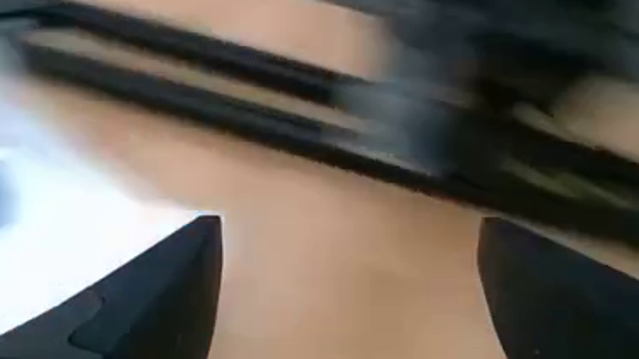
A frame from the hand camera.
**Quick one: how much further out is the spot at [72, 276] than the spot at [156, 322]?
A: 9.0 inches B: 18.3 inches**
A

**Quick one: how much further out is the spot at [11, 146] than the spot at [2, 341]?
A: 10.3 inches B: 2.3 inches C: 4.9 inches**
A

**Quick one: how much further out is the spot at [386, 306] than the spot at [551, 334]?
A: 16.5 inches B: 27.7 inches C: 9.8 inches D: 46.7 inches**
C

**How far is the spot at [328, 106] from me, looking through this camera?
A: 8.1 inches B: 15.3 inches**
B

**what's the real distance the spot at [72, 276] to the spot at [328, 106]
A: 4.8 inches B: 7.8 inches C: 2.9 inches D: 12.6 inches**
B

